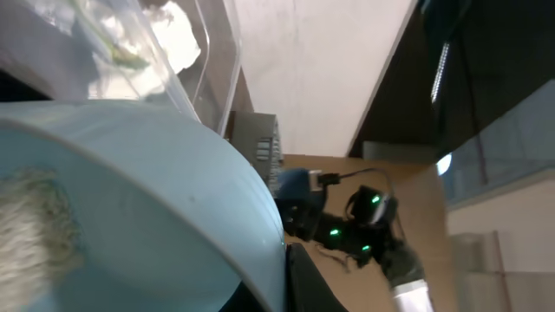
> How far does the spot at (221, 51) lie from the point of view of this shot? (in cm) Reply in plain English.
That's 28.4 centimetres.
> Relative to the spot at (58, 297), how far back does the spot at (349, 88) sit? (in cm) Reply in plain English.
By about 69.2 centimetres.
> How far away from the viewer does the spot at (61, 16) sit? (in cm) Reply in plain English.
13.9 centimetres from the camera.
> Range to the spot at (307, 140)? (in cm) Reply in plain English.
Maybe 116.0 centimetres.
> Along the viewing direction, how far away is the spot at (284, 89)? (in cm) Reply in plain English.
Maybe 81.9 centimetres.
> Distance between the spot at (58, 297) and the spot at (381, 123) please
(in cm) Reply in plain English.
209.2 centimetres or so.
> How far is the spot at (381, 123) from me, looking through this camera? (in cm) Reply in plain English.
201.6 centimetres.
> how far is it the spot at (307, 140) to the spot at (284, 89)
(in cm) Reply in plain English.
Roughly 37.8 centimetres.
